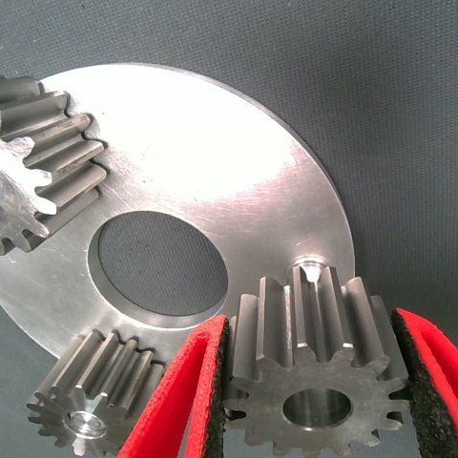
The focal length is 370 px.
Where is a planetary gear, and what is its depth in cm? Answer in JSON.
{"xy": [34, 176], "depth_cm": 8.5}
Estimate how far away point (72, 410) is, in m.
0.13
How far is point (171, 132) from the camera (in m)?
0.11
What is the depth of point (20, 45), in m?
0.10
